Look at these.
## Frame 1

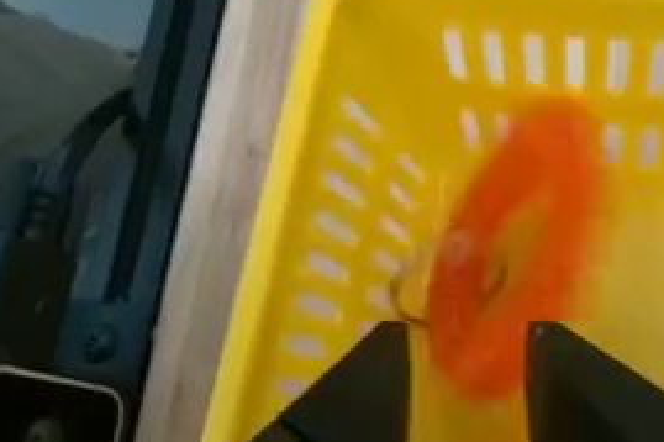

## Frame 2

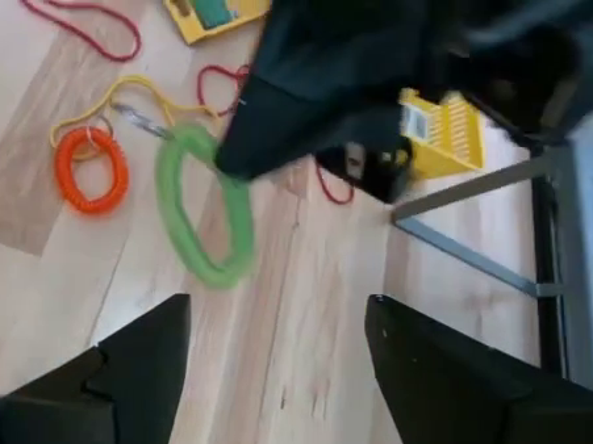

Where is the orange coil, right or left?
left
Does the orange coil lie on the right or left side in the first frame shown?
right
